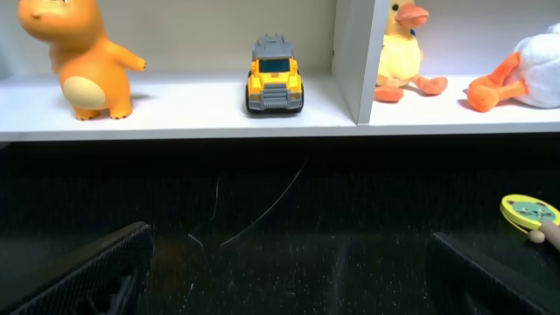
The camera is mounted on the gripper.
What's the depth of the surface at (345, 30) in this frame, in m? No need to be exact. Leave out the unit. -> 0.34
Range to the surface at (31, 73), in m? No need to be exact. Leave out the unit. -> 0.47
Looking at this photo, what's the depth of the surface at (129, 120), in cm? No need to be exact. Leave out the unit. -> 32
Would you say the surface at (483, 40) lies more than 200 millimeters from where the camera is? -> yes
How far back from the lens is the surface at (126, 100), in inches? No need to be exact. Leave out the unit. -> 13
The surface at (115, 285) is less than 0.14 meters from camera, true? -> yes
